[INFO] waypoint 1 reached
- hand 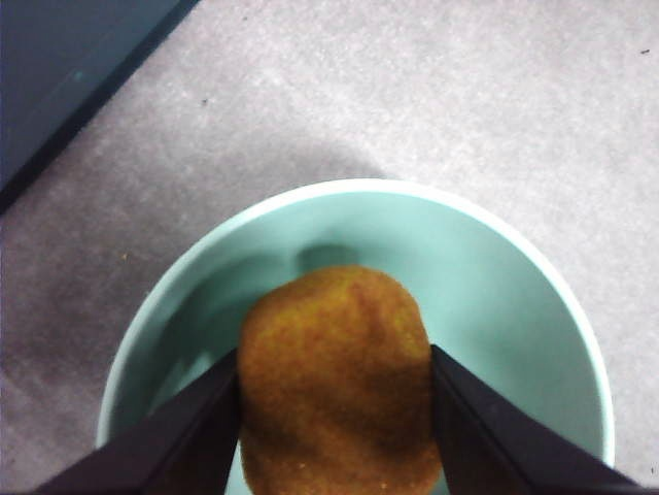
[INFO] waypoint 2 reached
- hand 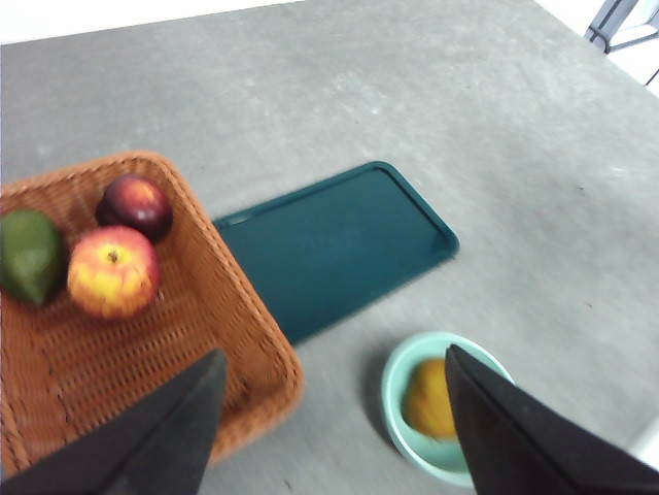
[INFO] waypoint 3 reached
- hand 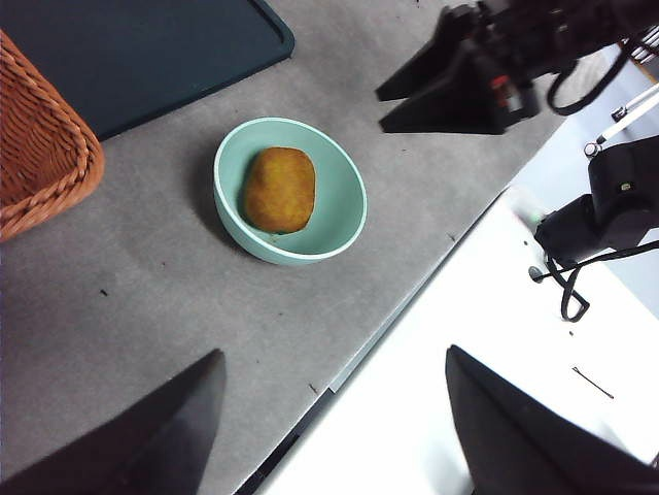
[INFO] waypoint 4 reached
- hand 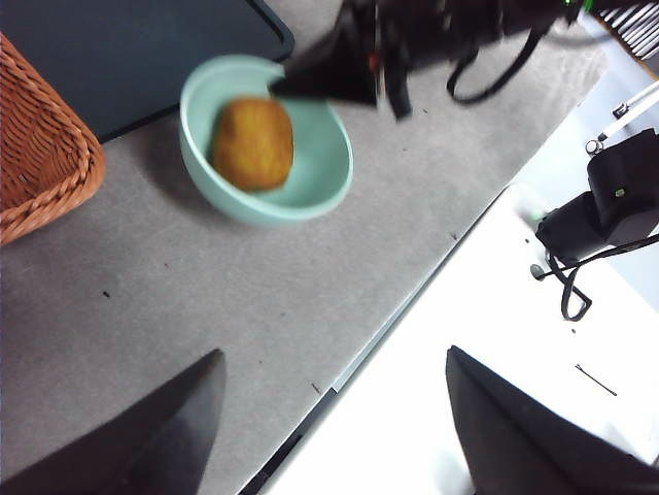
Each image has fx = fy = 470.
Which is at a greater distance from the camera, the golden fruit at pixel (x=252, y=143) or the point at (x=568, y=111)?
the point at (x=568, y=111)
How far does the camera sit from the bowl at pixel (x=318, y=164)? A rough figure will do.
about 394 mm
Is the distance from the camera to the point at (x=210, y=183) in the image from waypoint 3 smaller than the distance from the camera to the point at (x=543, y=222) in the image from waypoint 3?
yes
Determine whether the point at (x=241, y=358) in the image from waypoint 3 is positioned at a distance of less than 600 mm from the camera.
yes
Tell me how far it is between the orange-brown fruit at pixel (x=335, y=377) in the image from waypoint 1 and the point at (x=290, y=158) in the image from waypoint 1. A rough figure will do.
about 91 mm
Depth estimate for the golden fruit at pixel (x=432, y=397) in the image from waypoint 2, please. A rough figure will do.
about 397 mm
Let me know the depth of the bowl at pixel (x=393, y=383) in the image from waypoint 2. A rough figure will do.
about 421 mm
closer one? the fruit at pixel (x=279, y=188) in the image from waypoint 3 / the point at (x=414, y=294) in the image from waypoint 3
the fruit at pixel (x=279, y=188) in the image from waypoint 3
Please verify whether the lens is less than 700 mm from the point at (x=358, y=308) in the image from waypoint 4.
yes
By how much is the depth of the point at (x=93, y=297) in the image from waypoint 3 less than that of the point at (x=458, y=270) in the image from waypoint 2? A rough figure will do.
232 mm
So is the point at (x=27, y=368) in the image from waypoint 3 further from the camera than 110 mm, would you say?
yes
